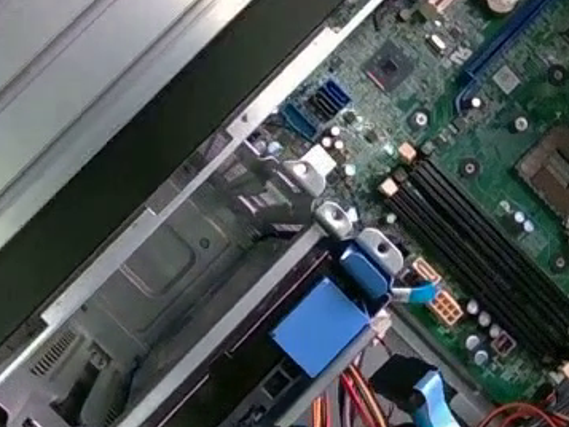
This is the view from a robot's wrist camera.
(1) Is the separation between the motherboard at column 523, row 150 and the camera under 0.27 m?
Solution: No.
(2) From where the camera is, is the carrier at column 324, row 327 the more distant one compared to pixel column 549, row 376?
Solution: No.
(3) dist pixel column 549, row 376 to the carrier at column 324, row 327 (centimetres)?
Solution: Approximately 21.9 cm.
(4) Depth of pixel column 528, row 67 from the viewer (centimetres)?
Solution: Approximately 36.2 cm.
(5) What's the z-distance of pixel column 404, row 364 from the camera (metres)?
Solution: Approximately 0.183 m.
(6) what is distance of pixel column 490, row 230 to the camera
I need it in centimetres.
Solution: Approximately 35.0 cm.
